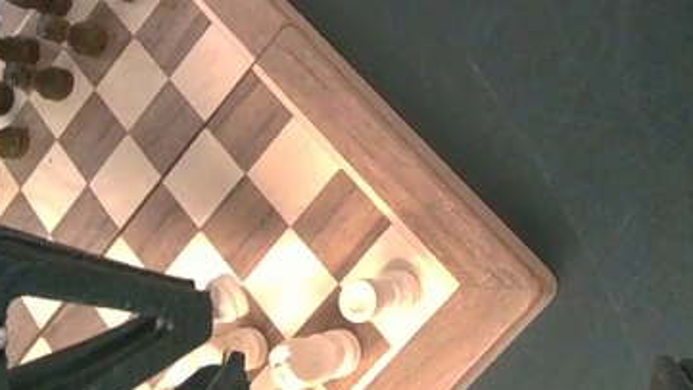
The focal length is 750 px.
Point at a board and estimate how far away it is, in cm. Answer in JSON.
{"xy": [215, 148], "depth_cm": 30.3}
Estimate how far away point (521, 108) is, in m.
0.281
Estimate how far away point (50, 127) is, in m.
0.341
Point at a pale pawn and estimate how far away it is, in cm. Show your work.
Pixel: (323, 358)
Opposite edges: (310, 337), (321, 383)
Apparent size = √((321 − 310)² + (383 − 337)²) = 47 px
Physical size ≈ 1.6 cm
Depth = focal length × physical size / apparent size = 750 × 1.6 / 47 = 25.5 cm
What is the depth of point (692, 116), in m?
0.257
